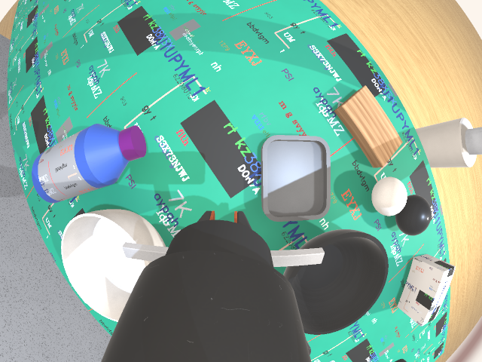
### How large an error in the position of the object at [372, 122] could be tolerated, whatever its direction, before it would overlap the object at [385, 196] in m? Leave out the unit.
0.012

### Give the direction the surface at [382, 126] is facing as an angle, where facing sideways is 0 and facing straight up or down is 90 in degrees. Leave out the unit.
90

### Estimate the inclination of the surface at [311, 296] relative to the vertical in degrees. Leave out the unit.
42

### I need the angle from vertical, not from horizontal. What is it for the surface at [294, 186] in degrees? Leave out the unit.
90

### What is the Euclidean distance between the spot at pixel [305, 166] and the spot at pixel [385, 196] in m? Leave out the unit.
0.091

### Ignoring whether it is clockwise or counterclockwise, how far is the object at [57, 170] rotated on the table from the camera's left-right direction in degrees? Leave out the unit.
13

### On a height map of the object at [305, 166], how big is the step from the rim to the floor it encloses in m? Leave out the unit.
0.008

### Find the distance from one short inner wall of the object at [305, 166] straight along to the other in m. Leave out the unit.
0.073

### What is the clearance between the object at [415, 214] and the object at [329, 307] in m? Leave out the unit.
0.053

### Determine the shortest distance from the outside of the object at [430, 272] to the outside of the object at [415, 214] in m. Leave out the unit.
0.062

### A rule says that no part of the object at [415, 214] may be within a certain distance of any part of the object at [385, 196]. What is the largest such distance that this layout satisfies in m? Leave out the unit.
0.005

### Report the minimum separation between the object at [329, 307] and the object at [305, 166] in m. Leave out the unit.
0.016

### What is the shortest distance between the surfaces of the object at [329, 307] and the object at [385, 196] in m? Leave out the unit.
0.035

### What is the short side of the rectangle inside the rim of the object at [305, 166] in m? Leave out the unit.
0.060

